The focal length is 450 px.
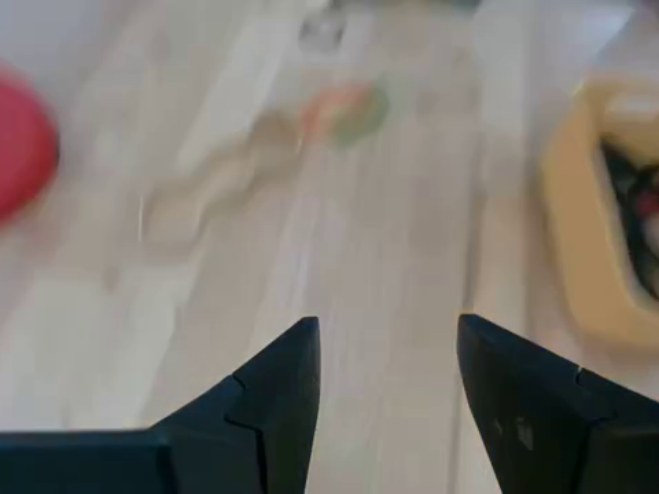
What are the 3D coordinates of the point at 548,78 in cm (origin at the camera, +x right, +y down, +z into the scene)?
(23.2, -17.8, 46.2)

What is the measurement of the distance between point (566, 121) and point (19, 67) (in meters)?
0.434

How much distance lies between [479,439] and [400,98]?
29.9 cm

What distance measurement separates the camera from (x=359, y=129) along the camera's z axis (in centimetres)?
39.1

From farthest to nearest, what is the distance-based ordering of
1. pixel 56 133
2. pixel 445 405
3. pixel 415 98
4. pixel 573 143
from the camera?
pixel 415 98 → pixel 56 133 → pixel 573 143 → pixel 445 405

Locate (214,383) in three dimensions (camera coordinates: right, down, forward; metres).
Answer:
(-0.071, 0.085, 0.277)

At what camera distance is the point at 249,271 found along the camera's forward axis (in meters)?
0.315

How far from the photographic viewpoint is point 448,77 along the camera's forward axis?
0.439 meters

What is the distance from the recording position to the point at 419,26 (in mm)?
470

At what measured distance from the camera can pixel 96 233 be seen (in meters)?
0.313

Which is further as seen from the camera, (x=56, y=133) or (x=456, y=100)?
(x=456, y=100)

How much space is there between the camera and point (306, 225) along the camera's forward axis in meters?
0.339

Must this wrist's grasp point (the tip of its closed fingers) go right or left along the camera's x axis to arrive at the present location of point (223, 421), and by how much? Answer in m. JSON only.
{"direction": "left", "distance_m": 0.028}

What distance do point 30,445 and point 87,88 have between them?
1.328 ft

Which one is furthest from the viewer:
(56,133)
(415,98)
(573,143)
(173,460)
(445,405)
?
(415,98)

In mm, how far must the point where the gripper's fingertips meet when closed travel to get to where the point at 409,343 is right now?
207

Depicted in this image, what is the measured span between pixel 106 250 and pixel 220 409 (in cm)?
28.1

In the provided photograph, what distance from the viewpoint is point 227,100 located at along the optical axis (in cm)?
38.4

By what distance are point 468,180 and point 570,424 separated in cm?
34.3

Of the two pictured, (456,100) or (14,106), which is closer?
(14,106)

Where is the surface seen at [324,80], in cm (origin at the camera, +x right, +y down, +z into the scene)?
(-0.4, -15.4, 41.3)

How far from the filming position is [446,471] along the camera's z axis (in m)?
0.271

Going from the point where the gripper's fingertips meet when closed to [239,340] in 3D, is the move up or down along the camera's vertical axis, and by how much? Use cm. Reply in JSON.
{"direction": "down", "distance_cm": 4.1}

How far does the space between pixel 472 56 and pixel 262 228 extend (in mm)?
301

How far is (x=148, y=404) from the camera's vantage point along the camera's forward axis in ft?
0.874

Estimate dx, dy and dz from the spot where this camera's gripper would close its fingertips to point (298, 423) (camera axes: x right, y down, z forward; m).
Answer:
(-0.020, 0.011, -0.030)

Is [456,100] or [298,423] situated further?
[456,100]
